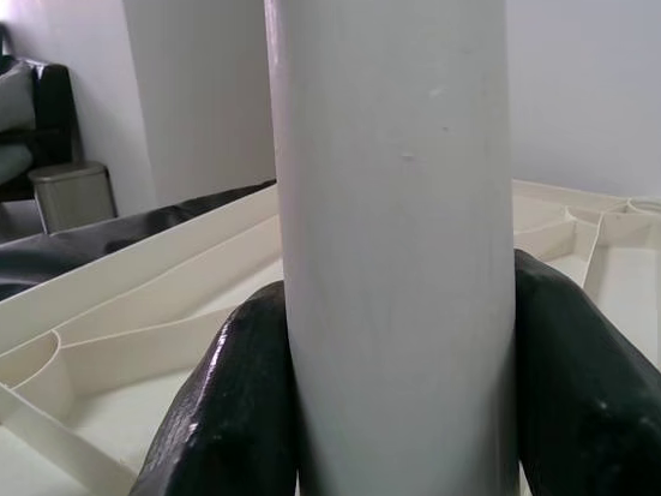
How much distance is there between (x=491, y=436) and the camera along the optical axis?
0.219ft

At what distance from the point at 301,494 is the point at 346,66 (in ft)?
0.20

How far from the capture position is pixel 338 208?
64 mm

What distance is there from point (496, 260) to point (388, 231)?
0.054 ft

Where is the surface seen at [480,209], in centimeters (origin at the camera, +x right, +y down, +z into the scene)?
(2.0, -0.5, 6.5)

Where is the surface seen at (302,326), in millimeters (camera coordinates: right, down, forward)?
(-4, 11, 69)

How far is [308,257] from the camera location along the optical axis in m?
0.07

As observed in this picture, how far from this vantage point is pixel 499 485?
0.07 metres

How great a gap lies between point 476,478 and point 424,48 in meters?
0.06

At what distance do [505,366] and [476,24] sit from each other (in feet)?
0.15

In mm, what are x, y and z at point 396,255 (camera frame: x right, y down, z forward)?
(9, 1, 63)

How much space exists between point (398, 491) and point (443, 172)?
4.3cm

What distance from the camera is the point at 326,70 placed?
0.205 ft

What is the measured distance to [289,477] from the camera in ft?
0.22

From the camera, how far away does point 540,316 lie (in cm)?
6.6

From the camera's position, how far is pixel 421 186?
0.203 feet

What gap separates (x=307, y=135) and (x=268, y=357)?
3.0 cm

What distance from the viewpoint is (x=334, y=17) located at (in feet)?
0.20
